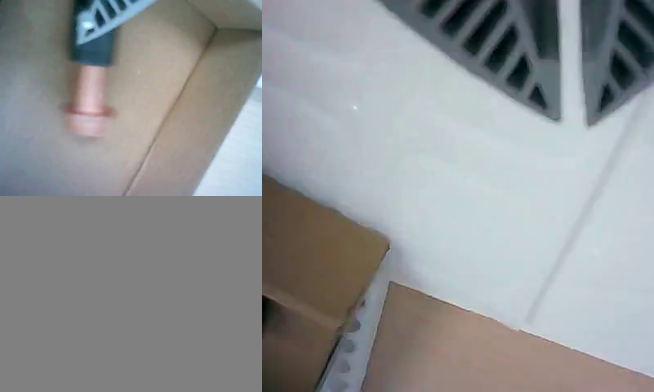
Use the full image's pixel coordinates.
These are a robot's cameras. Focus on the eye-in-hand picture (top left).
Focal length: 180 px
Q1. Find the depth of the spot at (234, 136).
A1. Approximately 15.0cm.

